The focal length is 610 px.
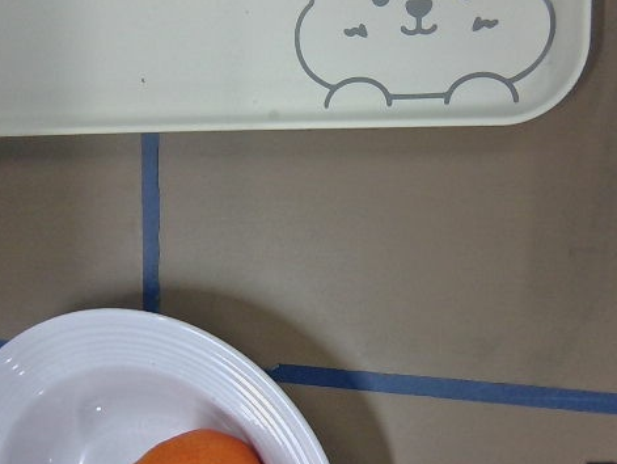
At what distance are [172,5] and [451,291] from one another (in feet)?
0.631

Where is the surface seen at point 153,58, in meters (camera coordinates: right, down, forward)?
(-0.076, -0.085, 0.311)

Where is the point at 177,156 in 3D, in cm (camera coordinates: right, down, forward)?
(-6.5, -3.8, 31.3)

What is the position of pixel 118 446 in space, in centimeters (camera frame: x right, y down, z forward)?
(-10.1, 11.4, 32.6)

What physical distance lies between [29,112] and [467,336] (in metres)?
0.252

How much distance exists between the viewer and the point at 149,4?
309 millimetres

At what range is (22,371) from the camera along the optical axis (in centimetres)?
31.3

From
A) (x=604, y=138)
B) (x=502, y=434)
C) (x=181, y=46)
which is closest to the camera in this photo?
(x=604, y=138)

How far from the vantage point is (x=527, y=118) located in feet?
0.846

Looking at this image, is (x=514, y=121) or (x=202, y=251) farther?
(x=202, y=251)

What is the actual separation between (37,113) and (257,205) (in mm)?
130

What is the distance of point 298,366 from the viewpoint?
0.303 metres

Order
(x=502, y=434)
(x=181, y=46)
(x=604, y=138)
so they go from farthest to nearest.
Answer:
1. (x=181, y=46)
2. (x=502, y=434)
3. (x=604, y=138)

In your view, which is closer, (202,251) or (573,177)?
(573,177)

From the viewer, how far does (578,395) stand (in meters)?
0.265

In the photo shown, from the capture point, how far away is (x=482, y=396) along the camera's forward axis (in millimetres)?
278

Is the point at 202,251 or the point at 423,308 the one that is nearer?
the point at 423,308

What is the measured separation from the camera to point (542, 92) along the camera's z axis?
0.852ft

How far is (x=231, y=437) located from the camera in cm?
29.0

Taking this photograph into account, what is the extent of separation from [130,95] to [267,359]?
15.0 cm

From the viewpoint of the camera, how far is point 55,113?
0.329 meters

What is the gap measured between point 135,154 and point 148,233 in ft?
0.135

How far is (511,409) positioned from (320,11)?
0.670ft
